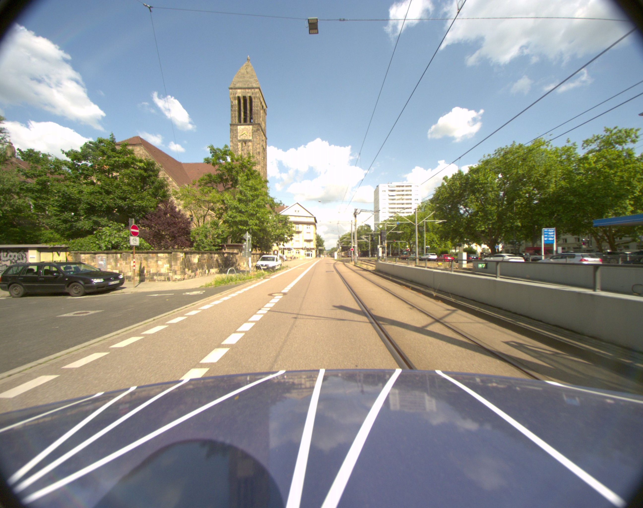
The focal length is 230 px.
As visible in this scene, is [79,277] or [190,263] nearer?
[79,277]

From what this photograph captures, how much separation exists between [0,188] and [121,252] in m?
11.3

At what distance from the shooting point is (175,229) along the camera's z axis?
61.4 ft

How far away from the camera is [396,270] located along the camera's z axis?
42.5ft

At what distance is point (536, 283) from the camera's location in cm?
1216

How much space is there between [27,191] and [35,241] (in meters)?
6.93

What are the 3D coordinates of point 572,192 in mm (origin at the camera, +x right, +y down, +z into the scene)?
(41026, -10488, 37122)

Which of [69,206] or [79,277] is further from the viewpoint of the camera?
[69,206]

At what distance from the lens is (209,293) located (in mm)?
10553

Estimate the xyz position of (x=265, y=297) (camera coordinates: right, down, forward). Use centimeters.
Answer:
(-234, 166, 913)

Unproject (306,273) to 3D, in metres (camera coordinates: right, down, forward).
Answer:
(-1.43, 1.45, 19.51)

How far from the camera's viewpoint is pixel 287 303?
7872mm

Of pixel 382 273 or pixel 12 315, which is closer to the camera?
pixel 12 315

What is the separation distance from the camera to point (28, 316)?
7.03 metres

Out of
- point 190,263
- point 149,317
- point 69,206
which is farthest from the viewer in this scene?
point 69,206

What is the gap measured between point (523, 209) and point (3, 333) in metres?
68.9

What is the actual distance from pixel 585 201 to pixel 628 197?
9.01m

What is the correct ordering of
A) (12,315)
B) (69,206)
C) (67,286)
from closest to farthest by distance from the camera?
(12,315) → (67,286) → (69,206)

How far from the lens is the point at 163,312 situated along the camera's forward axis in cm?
699

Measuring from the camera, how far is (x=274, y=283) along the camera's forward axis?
1340 centimetres

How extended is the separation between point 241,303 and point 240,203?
9.83m

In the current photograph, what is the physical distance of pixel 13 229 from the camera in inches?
842

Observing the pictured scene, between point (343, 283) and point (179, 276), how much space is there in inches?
379
